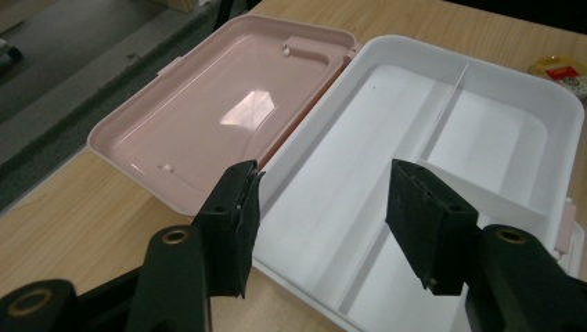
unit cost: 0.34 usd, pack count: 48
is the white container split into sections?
yes, it has dividers
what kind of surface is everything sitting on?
it's all on a light wood-grain table.
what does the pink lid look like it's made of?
shiny plastic
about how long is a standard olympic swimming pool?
an olympic pool is 50 meters long.
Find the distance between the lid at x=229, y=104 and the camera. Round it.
I'd estimate 28cm.
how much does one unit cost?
one unit costs 0.34 usd.
